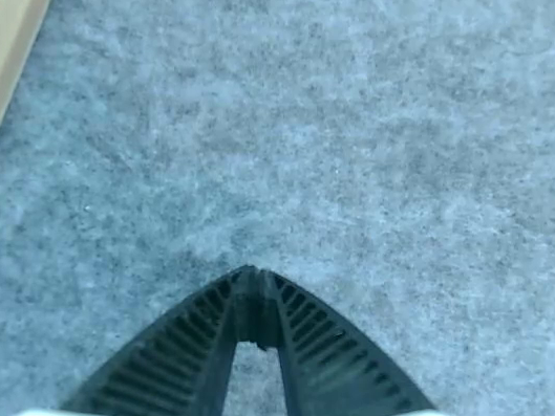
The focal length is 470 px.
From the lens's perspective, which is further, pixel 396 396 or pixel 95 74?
pixel 95 74

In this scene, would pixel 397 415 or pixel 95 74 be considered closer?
pixel 397 415

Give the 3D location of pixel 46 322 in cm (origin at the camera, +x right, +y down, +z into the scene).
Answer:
(-6.4, 3.2, 13.4)

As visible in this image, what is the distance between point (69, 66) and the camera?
0.473ft

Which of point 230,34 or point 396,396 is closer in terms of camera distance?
point 396,396

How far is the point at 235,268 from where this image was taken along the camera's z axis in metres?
0.14

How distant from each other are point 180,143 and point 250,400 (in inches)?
2.97

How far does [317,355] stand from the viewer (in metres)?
0.09

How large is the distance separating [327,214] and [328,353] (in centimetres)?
5.2

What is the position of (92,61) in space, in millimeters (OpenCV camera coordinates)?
(-56, -45, 144)

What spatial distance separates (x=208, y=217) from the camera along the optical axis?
0.14 metres

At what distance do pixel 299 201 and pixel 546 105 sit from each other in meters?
0.08

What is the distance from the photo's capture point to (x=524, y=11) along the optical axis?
0.15m

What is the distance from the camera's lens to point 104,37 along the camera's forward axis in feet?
0.47

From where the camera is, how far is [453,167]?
141mm

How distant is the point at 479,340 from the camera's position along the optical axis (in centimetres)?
13.5

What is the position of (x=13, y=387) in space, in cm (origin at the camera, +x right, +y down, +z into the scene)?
(-7.2, 4.8, 13.2)

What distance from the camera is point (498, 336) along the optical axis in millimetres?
135

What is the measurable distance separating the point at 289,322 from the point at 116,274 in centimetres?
5.8

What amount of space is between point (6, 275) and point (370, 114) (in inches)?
4.50

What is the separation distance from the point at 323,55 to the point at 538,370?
11.1cm
